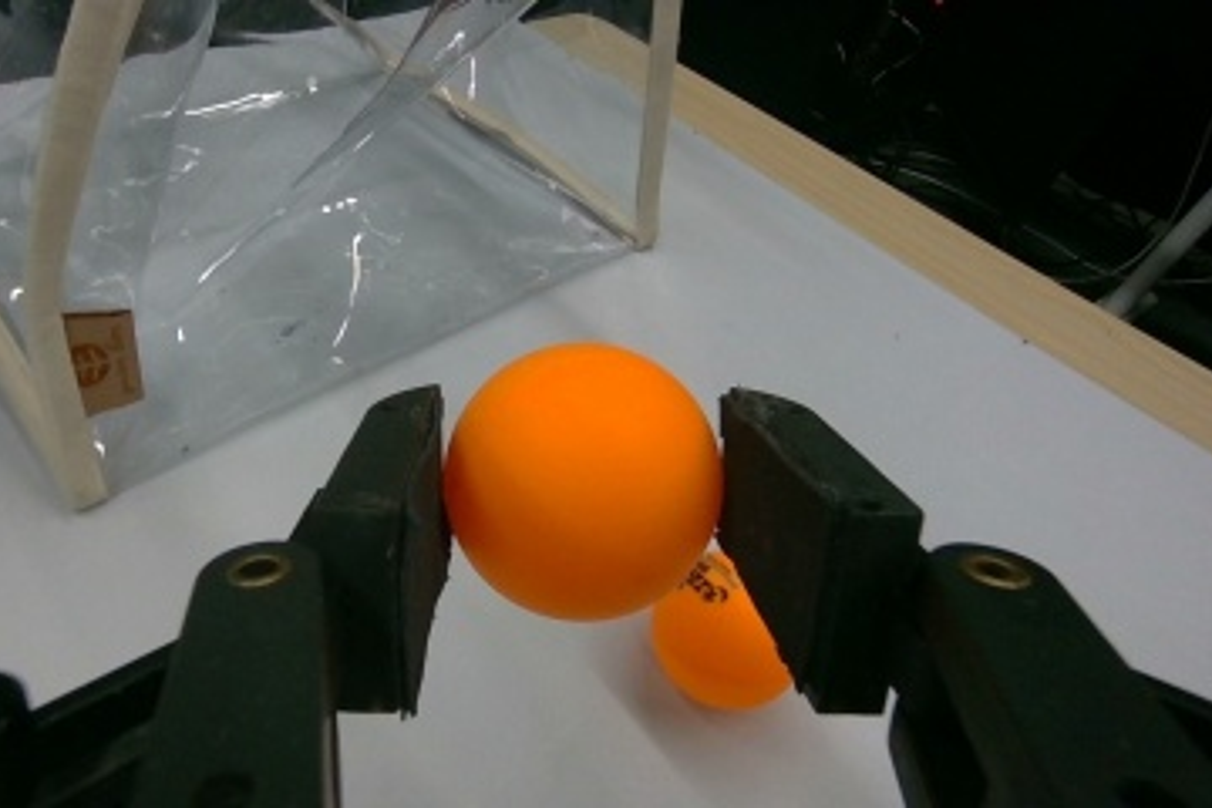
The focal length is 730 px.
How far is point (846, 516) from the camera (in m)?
0.068
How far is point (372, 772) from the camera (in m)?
0.178
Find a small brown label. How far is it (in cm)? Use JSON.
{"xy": [95, 328], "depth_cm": 20.1}
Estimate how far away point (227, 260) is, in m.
0.297
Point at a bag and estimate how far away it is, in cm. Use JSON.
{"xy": [230, 193], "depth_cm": 32.8}
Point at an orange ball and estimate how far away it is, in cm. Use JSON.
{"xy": [580, 483], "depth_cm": 7.5}
